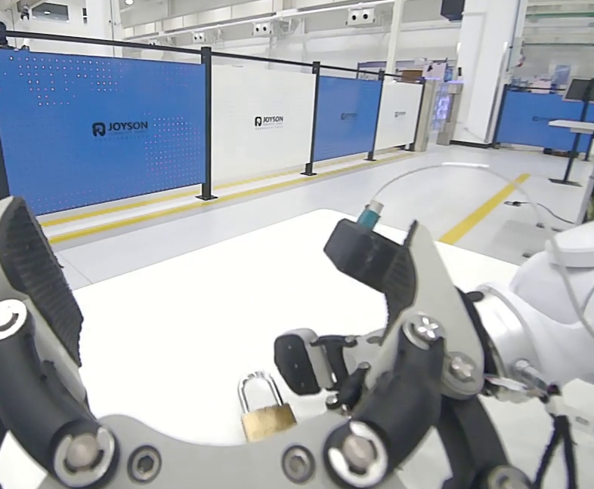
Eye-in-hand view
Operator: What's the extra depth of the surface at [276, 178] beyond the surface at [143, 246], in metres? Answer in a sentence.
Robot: Subtracting the depth of the surface at [143, 246] from that of the surface at [276, 178] gives 1.62 meters.
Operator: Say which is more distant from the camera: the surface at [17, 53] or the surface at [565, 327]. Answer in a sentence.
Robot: Measured from the camera, the farther of the surface at [17, 53] and the surface at [565, 327] is the surface at [17, 53].
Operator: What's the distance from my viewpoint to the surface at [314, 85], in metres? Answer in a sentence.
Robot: Seen from the camera, the surface at [314, 85] lies at a depth of 3.51 meters.
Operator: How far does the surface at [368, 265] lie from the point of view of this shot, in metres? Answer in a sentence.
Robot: From where the picture was taken, the surface at [368, 265] is about 0.23 meters away.
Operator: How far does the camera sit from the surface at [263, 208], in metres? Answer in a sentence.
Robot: Measured from the camera, the surface at [263, 208] is 2.77 meters away.
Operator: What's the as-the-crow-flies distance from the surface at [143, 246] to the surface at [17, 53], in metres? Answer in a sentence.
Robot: The distance of the surface at [143, 246] from the surface at [17, 53] is about 1.22 meters.
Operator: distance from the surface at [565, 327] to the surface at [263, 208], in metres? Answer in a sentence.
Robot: distance from the surface at [565, 327] to the surface at [263, 208] is roughly 2.57 meters
